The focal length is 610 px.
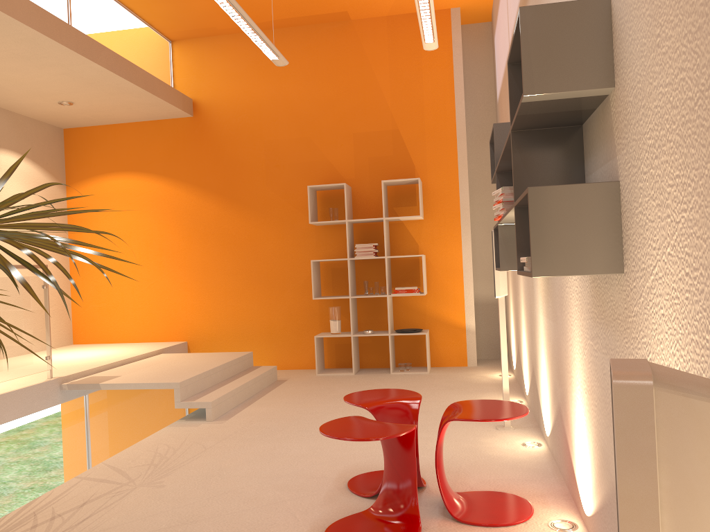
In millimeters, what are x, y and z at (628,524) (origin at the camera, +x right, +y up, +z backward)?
(214, -203, -482)

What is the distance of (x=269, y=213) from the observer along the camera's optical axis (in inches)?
274

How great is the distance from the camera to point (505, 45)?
17.3 feet

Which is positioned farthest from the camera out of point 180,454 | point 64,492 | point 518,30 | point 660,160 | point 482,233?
point 482,233

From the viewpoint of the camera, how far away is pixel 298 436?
4.11 meters

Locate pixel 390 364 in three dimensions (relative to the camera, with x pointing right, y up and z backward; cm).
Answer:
(37, -102, -632)

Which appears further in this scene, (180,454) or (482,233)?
(482,233)

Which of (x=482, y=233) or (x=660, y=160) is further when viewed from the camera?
(x=482, y=233)

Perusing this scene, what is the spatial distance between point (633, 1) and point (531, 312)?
289 cm

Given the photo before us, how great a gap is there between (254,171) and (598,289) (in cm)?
540

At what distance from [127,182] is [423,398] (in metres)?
4.43

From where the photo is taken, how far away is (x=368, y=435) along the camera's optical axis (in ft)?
7.91

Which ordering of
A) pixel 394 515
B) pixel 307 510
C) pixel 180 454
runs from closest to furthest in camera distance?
pixel 394 515 < pixel 307 510 < pixel 180 454

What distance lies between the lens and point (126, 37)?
20.3ft

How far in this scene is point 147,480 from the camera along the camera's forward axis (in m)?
3.36

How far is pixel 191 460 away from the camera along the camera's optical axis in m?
3.68

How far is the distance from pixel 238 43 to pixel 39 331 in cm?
396

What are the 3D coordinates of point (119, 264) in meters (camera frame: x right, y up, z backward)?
(-2.78, 0.01, -7.27)

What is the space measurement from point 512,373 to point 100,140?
5386 mm

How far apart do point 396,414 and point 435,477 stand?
49cm

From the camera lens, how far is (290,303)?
6918 millimetres

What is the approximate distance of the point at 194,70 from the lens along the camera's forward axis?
23.3ft

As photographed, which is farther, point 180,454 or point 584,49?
point 180,454
